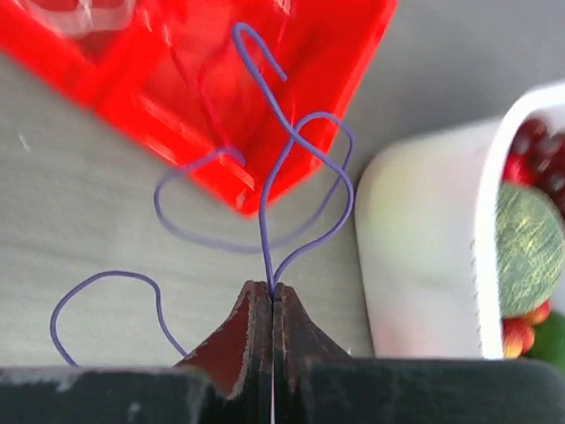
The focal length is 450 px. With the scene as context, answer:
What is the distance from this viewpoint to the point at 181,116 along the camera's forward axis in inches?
11.88

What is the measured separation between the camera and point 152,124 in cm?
25.7

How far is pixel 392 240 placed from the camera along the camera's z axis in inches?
13.24

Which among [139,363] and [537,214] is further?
[537,214]

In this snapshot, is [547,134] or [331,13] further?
[547,134]

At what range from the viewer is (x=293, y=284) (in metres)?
0.361

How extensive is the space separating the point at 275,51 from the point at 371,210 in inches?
5.64

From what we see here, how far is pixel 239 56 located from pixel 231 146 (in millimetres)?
65

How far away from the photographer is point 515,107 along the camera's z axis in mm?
273

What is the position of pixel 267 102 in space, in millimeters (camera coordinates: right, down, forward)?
(-11, -81, 338)

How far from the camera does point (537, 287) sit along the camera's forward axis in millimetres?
346

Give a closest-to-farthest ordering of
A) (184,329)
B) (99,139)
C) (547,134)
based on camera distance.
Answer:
(99,139), (184,329), (547,134)

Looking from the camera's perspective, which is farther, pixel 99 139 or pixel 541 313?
pixel 541 313

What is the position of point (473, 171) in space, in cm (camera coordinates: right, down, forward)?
(11.2, -2.4, 26.4)

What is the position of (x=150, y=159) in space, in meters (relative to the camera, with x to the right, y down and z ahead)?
(-0.087, -0.034, 0.296)

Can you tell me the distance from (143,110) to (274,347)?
0.644 feet

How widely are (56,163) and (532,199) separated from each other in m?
0.349

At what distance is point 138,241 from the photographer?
0.291 m

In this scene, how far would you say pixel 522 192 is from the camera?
0.364 m

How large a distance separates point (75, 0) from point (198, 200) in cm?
14.0

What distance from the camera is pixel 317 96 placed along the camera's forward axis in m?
0.307

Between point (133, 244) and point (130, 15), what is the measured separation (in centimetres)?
13.6

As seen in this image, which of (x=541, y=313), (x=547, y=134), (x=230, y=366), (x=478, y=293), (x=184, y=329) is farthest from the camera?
(x=541, y=313)
